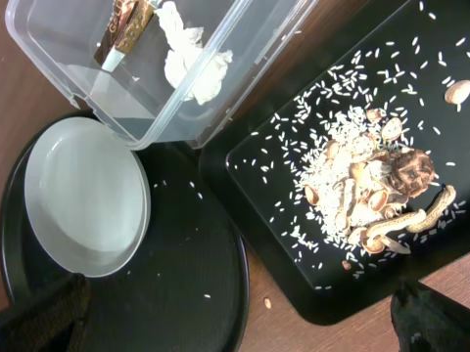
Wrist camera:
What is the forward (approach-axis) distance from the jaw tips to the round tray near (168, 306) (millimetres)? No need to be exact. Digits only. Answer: 192
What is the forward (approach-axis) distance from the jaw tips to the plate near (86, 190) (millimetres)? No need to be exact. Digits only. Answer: 268
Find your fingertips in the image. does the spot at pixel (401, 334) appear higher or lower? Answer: lower
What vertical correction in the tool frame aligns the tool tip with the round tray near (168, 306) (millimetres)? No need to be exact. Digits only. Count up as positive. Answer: -213
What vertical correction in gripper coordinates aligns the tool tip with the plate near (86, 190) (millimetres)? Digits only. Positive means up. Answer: -105
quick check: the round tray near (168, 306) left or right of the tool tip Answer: left
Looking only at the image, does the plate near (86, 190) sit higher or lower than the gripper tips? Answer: higher
